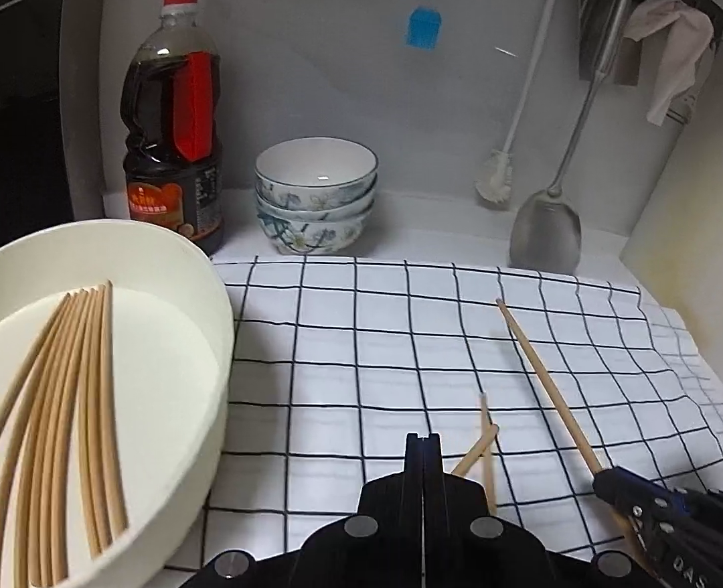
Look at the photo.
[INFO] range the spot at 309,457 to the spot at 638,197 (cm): 55.6
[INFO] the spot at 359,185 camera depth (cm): 35.0
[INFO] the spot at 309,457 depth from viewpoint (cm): 23.6
